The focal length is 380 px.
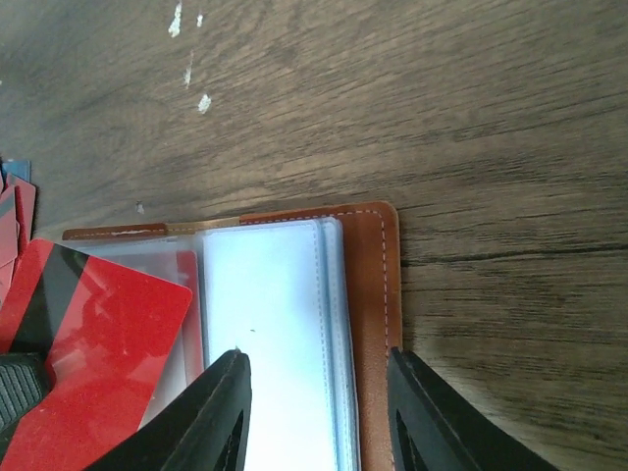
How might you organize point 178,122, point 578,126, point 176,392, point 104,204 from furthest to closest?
point 104,204, point 178,122, point 176,392, point 578,126

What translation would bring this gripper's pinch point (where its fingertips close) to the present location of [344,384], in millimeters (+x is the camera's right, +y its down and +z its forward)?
(8, 8, 14)

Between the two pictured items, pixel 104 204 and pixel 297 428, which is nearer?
pixel 297 428

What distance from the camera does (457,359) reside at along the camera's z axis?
0.10 meters

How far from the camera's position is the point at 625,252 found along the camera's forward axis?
8.0 centimetres

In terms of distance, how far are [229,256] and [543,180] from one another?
0.320 ft

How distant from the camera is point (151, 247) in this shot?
15.6cm

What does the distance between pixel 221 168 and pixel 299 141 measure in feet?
0.13

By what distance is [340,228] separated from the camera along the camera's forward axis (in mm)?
113

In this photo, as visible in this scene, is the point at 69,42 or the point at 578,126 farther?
the point at 69,42

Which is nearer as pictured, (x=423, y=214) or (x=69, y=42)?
(x=423, y=214)

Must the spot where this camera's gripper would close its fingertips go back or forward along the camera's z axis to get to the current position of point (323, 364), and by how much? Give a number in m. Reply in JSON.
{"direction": "forward", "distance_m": 0.017}

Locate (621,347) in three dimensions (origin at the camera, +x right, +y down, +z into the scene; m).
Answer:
(0.066, 0.024, 0.081)

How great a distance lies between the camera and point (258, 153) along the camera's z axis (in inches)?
5.55

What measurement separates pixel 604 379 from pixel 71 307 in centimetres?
15.1

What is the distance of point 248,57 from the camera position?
0.14 m

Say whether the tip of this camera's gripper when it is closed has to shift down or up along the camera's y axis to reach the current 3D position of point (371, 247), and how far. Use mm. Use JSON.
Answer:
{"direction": "up", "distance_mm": 31}

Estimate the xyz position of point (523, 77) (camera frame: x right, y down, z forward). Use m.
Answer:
(0.051, -0.038, 0.091)

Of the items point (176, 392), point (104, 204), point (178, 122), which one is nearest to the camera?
point (176, 392)

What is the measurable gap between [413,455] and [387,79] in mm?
97

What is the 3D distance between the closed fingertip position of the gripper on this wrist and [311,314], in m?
0.02

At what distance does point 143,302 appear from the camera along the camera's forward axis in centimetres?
13.1

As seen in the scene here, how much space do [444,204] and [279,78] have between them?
0.07 m

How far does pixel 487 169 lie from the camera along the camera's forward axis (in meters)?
0.10

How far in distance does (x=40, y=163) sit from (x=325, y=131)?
9.07 inches

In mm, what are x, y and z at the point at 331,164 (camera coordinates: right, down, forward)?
(6, -23, 123)

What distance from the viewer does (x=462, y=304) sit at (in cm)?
10.0
